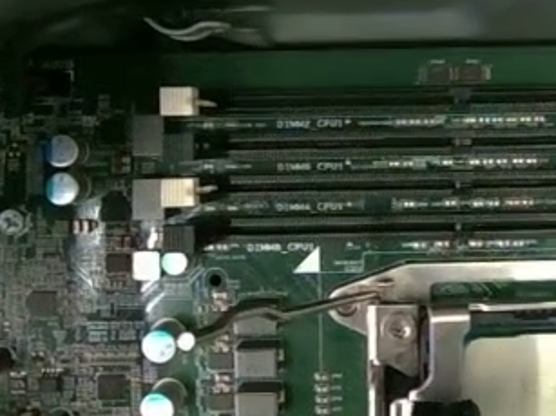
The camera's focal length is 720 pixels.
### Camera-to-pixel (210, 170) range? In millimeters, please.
Looking through the camera, pixel (210, 170) is about 175 mm away.

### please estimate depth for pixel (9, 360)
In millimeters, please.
From the viewpoint of this photo, pixel (9, 360) is 191 mm away.

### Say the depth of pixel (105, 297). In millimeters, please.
Looking through the camera, pixel (105, 297) is about 188 mm away.

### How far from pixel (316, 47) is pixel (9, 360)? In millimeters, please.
The direct distance between pixel (9, 360) and pixel (316, 47) works out to 108 mm.

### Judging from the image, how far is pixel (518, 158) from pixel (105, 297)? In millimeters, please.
In the real scene, pixel (518, 158) and pixel (105, 297) are separated by 107 mm, point to point.

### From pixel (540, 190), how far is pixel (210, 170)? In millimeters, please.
A straight line from pixel (540, 190) to pixel (210, 170) would be 80 mm long.

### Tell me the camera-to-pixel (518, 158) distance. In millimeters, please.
From where the picture was taken, pixel (518, 158) is about 169 mm away.

